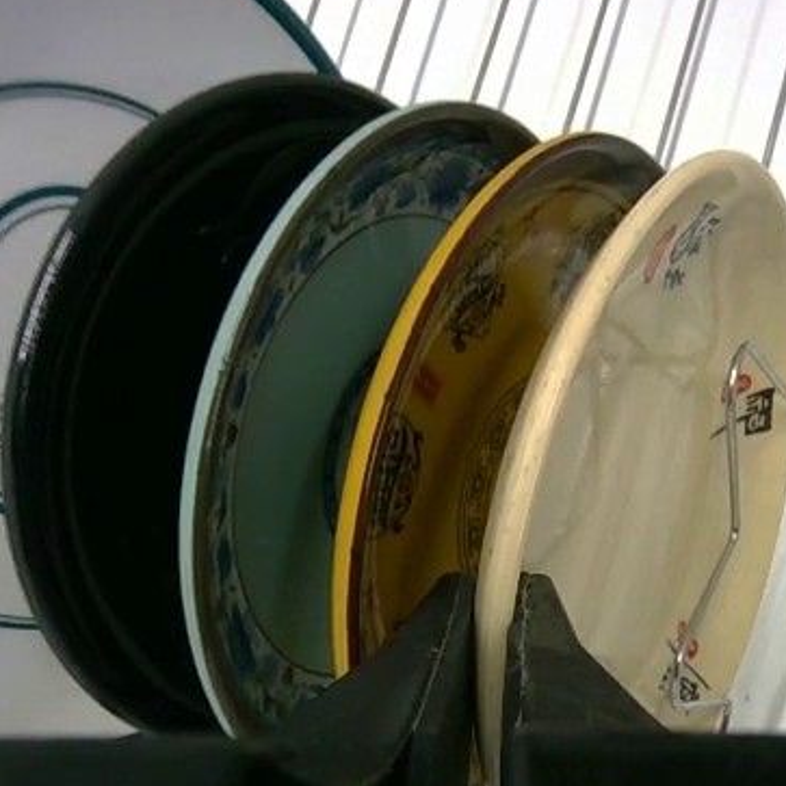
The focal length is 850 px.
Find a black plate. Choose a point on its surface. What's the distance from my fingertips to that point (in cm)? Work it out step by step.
Where the fingertips would meet: at (487, 596), depth ≈ 14.9 cm
Black plate: at (152, 247), depth ≈ 14.3 cm
Ahead = object depth - fingertip depth = 14.3 - 14.9 = -0.6 cm
Right of the fingertips ≈ -5.7 cm
Down from the fingertips ≈ -6.0 cm
Total distance = √(ahead² + right² + down²) = √((-0.6)² + (-5.7)² + (-6.0)²) = 8.3 cm
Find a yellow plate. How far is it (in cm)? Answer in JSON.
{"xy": [488, 295], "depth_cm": 15.3}
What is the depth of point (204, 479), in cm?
12.5
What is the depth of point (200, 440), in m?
0.12
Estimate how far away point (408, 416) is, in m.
0.14
